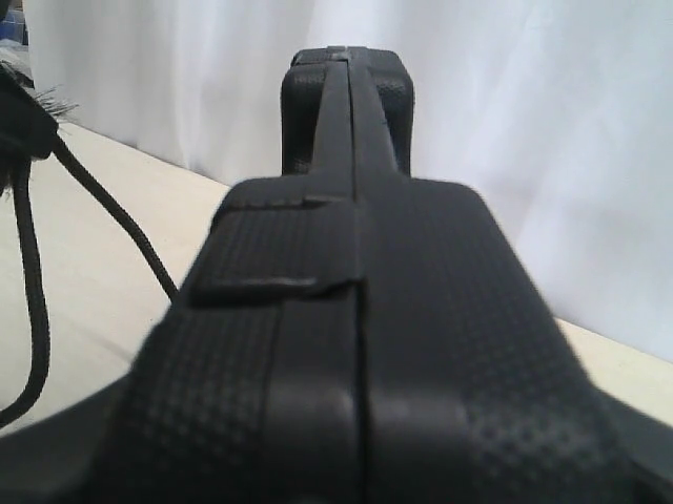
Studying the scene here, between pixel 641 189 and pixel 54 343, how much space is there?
0.473 meters

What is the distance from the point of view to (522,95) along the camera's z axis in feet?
1.516

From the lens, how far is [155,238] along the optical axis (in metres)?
0.481

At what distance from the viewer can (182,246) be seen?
0.481m

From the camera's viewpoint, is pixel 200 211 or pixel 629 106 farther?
pixel 200 211

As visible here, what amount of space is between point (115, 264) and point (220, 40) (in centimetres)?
27.1

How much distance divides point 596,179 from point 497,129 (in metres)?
0.096

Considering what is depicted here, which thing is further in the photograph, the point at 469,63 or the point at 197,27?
the point at 197,27

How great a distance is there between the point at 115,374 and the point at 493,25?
40.3cm

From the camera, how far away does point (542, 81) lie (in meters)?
0.451

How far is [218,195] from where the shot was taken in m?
0.593

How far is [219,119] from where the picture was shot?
59.9 centimetres

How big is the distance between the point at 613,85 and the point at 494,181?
0.409ft

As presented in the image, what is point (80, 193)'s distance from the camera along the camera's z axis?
20.81 inches

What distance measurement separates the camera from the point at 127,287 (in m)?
0.410

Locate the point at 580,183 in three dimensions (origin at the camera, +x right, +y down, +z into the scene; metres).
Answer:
(0.220, -0.042, 0.468)

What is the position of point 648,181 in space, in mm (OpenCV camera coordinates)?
(267, -42, 446)

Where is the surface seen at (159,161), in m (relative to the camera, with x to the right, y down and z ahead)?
(-0.217, -0.086, 0.643)

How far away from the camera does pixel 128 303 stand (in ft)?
1.288

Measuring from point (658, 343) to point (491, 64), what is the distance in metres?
0.304
